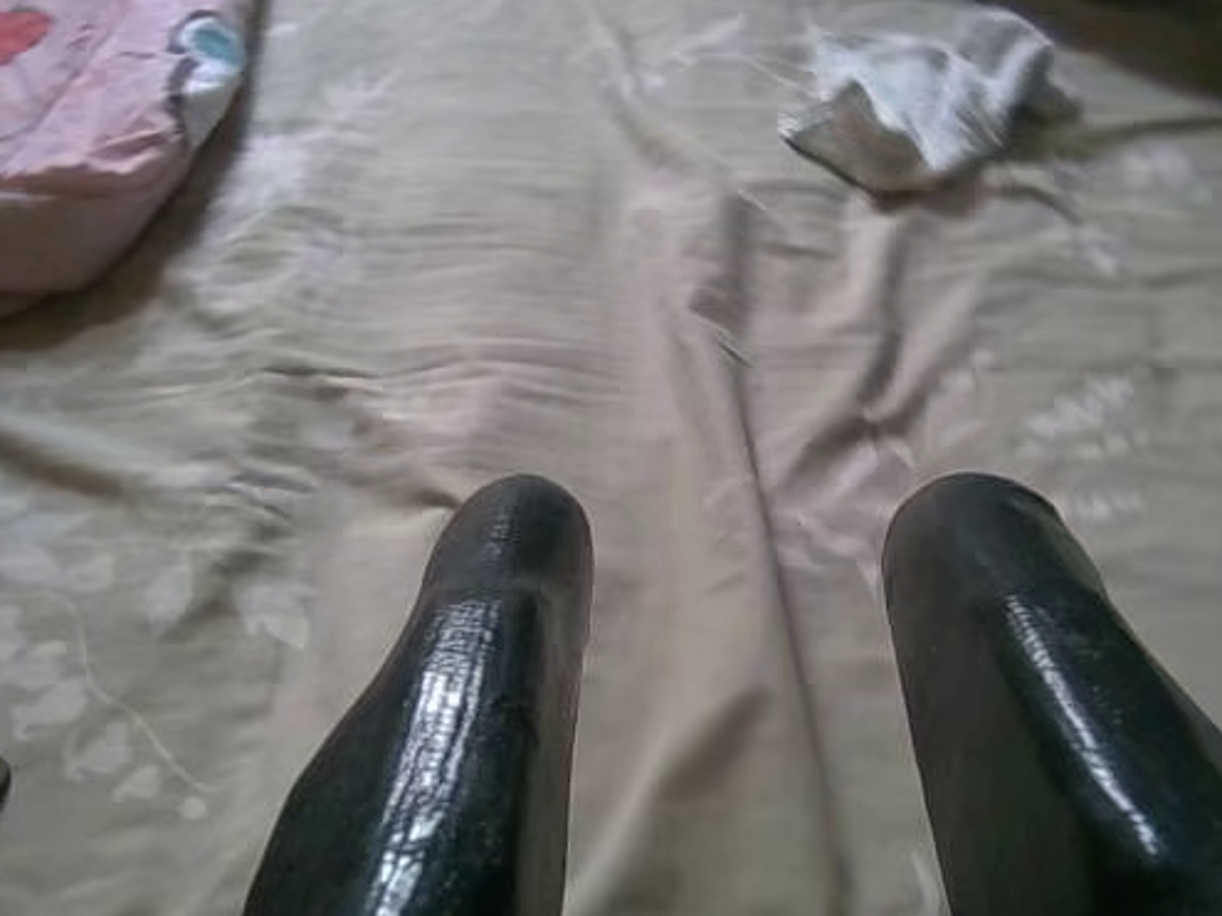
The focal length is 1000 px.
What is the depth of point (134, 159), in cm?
49.7
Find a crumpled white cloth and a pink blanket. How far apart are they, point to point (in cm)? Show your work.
Crumpled white cloth: at (922, 97), depth ≈ 59.2 cm
Pink blanket: at (43, 67), depth ≈ 60.2 cm
Offset in the image plane ≈ 53.2 cm
Depth offset = 60.2 − 59.2 = 1.0 cm
Straight-line distance = √(offset in the image plane² + depth offset²) = √(53.2² + 1.0²) = 53.2 cm
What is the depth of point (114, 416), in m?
0.444
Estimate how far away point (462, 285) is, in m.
0.502
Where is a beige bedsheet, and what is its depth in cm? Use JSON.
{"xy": [608, 314], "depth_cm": 49.1}
